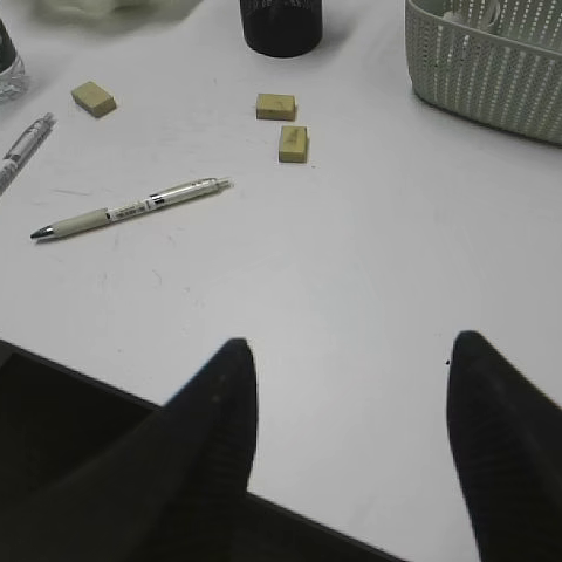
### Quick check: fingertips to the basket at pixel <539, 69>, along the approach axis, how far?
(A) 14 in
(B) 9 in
A

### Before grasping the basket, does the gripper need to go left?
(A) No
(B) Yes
A

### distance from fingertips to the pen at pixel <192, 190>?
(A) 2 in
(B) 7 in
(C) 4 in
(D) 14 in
D

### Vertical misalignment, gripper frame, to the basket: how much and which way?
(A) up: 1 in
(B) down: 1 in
A

